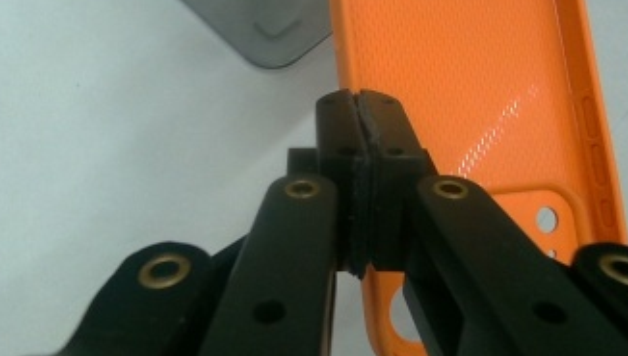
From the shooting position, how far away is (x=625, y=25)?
256 mm

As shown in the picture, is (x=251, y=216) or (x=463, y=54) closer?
(x=463, y=54)

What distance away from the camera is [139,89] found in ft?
0.74

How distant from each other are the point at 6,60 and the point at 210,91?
11.2 cm

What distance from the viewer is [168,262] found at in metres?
0.07

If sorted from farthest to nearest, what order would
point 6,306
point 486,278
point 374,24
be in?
point 6,306 → point 374,24 → point 486,278

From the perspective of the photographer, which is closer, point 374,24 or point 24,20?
point 374,24

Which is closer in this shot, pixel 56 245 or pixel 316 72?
pixel 56 245

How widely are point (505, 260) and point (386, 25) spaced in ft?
0.31

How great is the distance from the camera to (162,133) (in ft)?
0.71

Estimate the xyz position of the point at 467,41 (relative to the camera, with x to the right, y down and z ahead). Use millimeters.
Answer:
(52, -46, 137)

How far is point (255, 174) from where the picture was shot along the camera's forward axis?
0.21m

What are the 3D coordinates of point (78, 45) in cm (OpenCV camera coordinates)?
(-13.1, -7.4, 23.3)

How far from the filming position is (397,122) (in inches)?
3.93

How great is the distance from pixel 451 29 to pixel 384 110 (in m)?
0.05

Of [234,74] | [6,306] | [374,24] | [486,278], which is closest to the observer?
[486,278]

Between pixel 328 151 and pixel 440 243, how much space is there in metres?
0.03

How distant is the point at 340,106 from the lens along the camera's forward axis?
0.11 metres

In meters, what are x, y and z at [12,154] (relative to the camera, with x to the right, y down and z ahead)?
(-0.150, -0.012, 0.210)

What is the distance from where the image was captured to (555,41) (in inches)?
5.63

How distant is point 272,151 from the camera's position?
0.22 metres

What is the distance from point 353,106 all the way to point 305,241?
0.05 m

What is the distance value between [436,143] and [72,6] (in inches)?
8.96
